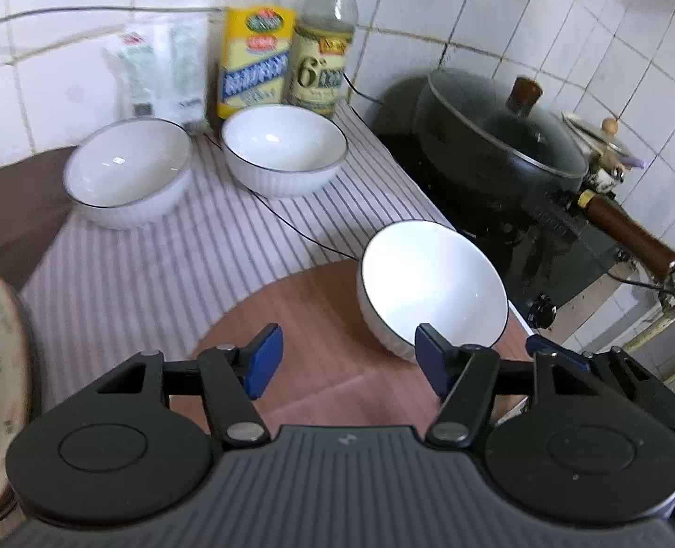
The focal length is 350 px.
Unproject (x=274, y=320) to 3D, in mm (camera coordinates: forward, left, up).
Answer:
(260, 48, -36)

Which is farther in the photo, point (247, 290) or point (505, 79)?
point (505, 79)

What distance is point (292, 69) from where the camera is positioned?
0.355 m

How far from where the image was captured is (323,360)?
9.86 inches

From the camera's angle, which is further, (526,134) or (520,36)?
(520,36)

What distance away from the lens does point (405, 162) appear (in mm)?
462

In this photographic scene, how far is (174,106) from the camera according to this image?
31.7 cm

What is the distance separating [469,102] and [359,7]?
191 mm

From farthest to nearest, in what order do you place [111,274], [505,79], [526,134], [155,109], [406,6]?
1. [505,79]
2. [406,6]
3. [526,134]
4. [155,109]
5. [111,274]

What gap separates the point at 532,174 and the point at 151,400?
0.383 metres

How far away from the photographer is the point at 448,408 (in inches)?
2.69

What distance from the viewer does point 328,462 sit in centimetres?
5.4

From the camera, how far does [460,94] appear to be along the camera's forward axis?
14.44 inches

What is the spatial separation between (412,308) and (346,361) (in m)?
0.073

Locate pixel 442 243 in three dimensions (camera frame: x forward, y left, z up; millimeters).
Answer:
(279, -87, 25)

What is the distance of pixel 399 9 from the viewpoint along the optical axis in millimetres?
371

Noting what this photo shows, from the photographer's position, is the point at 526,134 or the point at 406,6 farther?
the point at 406,6

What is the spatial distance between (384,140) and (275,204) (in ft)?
0.930

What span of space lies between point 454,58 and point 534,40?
0.221 metres

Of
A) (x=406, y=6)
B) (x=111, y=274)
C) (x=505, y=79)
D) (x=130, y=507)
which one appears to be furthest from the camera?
(x=505, y=79)

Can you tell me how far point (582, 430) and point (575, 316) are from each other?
64.5cm

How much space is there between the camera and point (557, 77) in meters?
0.606

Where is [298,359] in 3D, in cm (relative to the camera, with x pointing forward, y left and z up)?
(24.7, 2.8, -6.2)
